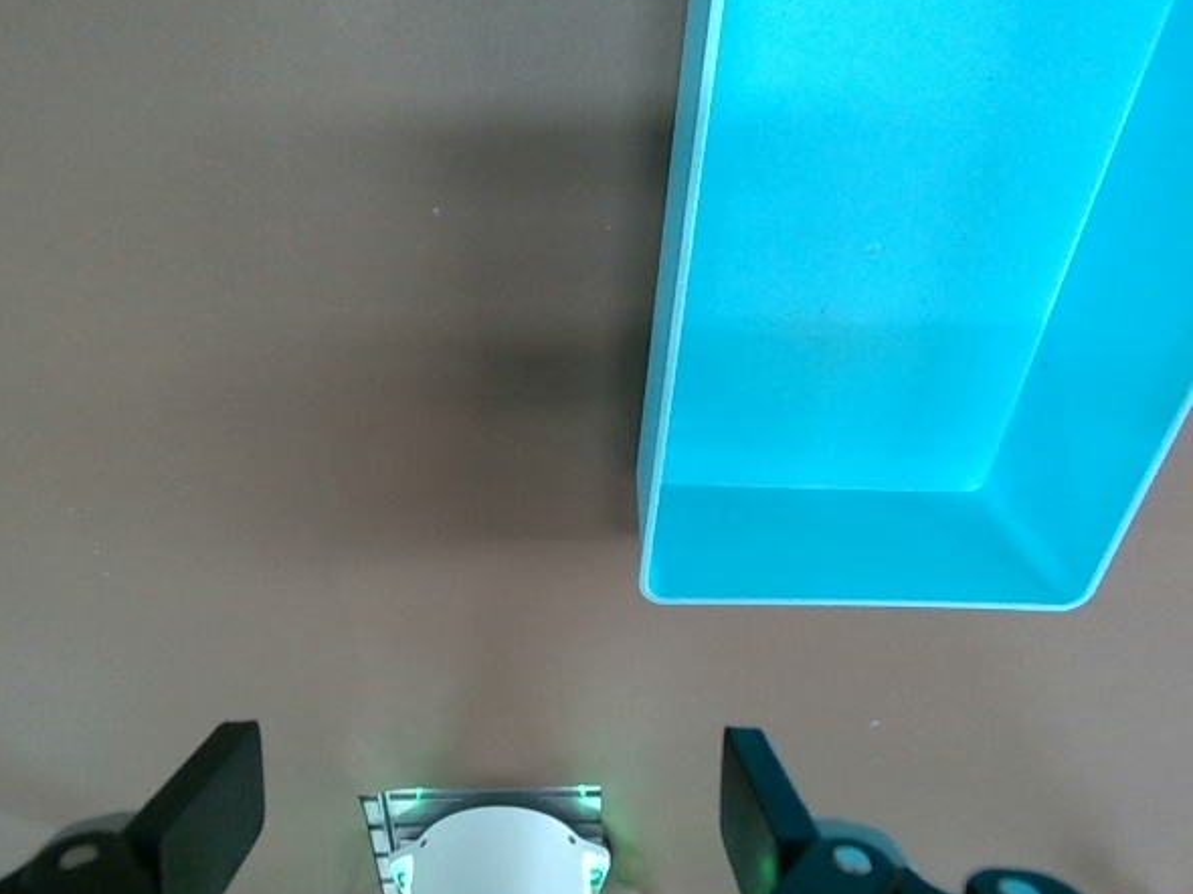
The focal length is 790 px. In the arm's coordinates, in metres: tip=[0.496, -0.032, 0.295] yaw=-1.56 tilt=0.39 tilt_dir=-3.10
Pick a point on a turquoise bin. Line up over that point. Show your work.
Turquoise bin: at (921, 363)
Where the gripper would land: (516, 306)
Error right in the image ≈ 0.229 m
Error up in the image ≈ -0.037 m
Image right, in the arm's axes = (cos(yaw), sin(yaw)) = (cos(-1.56), sin(-1.56)) = (0.011, -1.000)
Image up, in the arm's axes = (-sin(yaw), cos(yaw)) = (1.000, 0.011)
Move = error right × image right + error up × image up = 0.229 × (0.011, -1.000) + (-0.037) × (1.000, 0.011) = (-0.034, -0.229) m
New position = tip + move = (0.496, -0.032) + (-0.034, -0.229) = (0.462, -0.261) m
Length of the move = √((-0.034)² + (-0.229)²) = 0.232 m
Lined up to begin with (within 0.02 m)? 0.232 ≥ 0.02, so no
